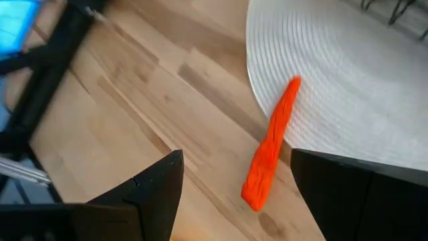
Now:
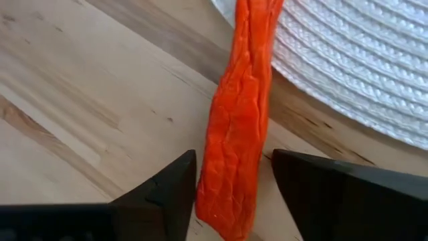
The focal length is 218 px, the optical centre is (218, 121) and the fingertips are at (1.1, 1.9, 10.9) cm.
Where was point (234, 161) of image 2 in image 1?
[261, 176]
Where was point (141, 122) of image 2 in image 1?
[222, 155]
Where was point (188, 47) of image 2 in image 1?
[246, 123]
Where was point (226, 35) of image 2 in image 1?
[263, 120]
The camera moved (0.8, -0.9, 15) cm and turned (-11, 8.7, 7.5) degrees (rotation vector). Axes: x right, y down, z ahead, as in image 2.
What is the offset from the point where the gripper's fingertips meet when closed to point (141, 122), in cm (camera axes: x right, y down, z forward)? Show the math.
In image 1: (222, 155)
Lens distortion: small
With the camera's turn undone = (222, 155) rotated by (11, -8.7, -7.5) degrees = (191, 114)
Disparity in x = 191 - 141 = 50 px
Pixels from centre = 191 - 218 = -27 px
Depth = (focal length * move right - pixels from centre * move ahead) / disparity = (218 * 0.8 - (-27) * 15) / 50 = (174.4 - (-405)) / 50 = 579.4 / 50 = 11.6 cm
Right of the camera = (x - centre x) * depth / focal length = (141 - 218) * 11.6 / 218 = -4.1 cm
Down from the camera = (y - centre y) * depth / focal length = (122 - 121) * 11.6 / 218 = 0.1 cm
Offset = (right, down, depth) - fingertips = (-4.1, 0.1, 11.6) - (1.1, 1.9, 10.9) = (-5.2, -1.8, 0.7) cm
Is that point where the fingertips would close? no
